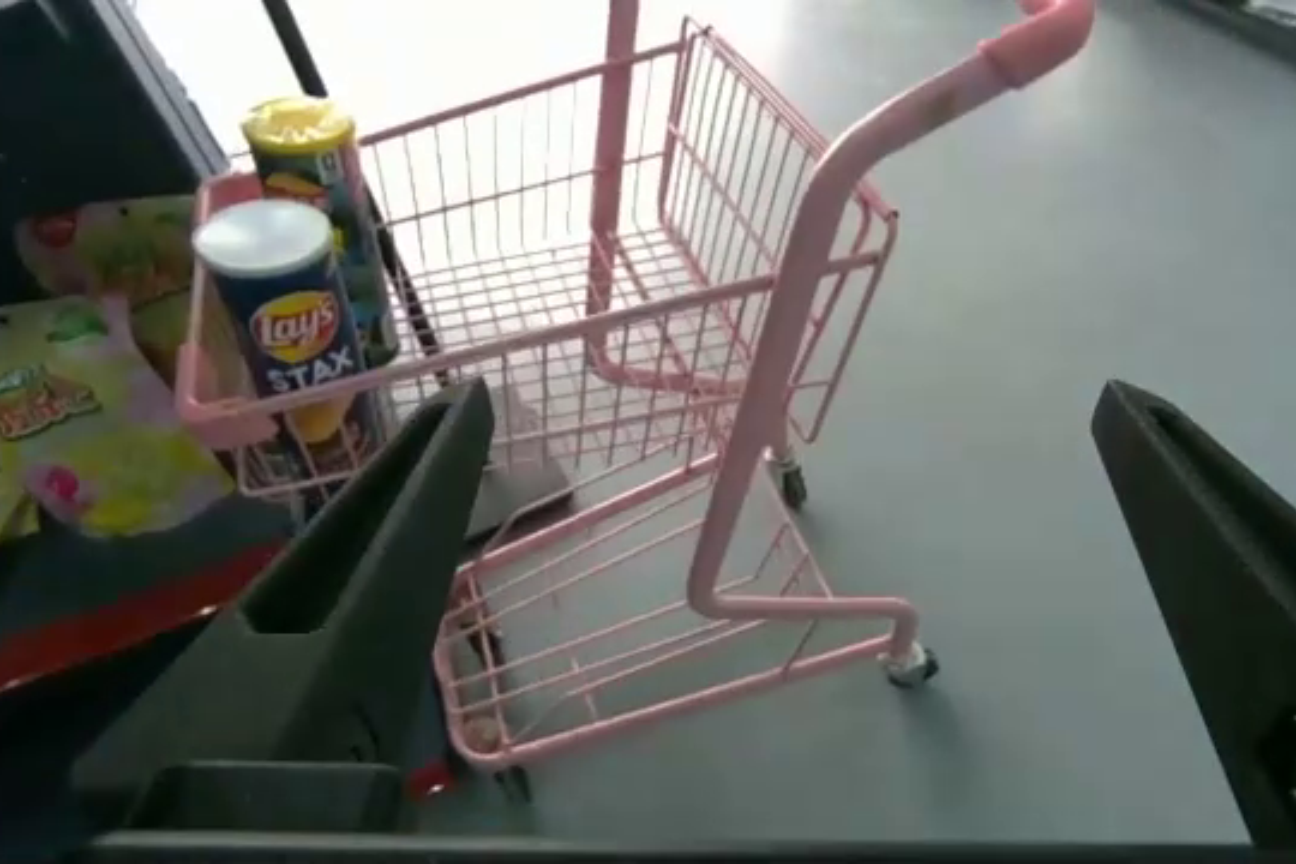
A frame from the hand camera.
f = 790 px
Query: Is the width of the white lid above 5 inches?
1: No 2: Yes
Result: 1
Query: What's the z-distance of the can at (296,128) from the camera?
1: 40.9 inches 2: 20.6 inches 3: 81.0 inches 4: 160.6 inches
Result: 2
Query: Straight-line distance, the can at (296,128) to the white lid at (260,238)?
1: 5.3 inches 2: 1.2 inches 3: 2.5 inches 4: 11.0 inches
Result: 1
